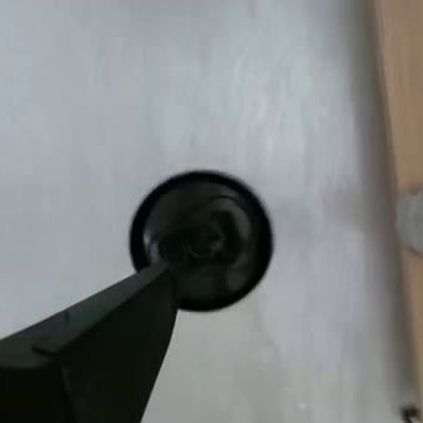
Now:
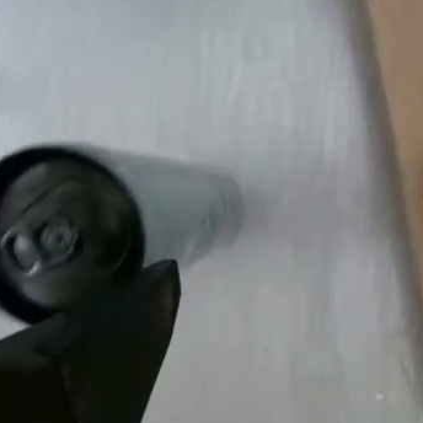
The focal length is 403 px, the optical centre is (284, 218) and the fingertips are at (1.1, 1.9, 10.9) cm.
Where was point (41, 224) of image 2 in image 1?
[190, 229]
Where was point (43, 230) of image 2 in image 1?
[191, 234]
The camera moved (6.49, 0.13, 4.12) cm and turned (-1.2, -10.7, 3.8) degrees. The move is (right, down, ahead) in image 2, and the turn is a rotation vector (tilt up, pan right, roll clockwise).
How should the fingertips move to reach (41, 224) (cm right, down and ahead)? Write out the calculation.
In image 1: (190, 229)
Lens distortion: small
Without the rotation = (190, 229) rotated by (1.2, 10.7, -3.8) degrees = (268, 224)
Disparity in x = 268 − 41 = 227 px
Pixels from centre = 268 − 284 = -16 px
Depth = (focal length × move right − pixels from centre × move ahead) ÷ disparity = (403 × 6.49 − (-16) × 4.12) ÷ 227 = (2615.47 − (-65.92)) ÷ 227 = 2681.39 ÷ 227 = 11.8 cm
Right of the camera = (x − centre x) × depth ÷ focal length = (41 − 284) × 11.8 ÷ 403 = -7.1 cm
Down from the camera = (y − centre y) × depth ÷ focal length = (224 − 218) × 11.8 ÷ 403 = 0.2 cm
Offset = (right, down, depth) − fingertips = (-7.1, 0.2, 11.8) − (1.1, 1.9, 10.9) = (-8.2, -1.7, 0.9) cm
Would closing now pinch that exact spot? no
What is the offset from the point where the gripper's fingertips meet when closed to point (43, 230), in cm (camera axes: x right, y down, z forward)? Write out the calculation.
In image 1: (191, 234)
Lens distortion: small
Without the rotation = (191, 234) rotated by (1.2, 10.7, -3.8) degrees = (269, 229)
Disparity in x = 269 − 43 = 226 px
Pixels from centre = 269 − 284 = -15 px
Depth = (focal length × move right − pixels from centre × move ahead) ÷ disparity = (403 × 6.49 − (-15) × 4.12) ÷ 226 = (2615.47 − (-61.8)) ÷ 226 = 2677.27 ÷ 226 = 11.8 cm
Right of the camera = (x − centre x) × depth ÷ focal length = (43 − 284) × 11.8 ÷ 403 = -7.1 cm
Down from the camera = (y − centre y) × depth ÷ focal length = (230 − 218) × 11.8 ÷ 403 = 0.4 cm
Offset = (right, down, depth) − fingertips = (-7.1, 0.4, 11.8) − (1.1, 1.9, 10.9) = (-8.2, -1.5, 0.9) cm
Would closing now pinch that exact spot? no
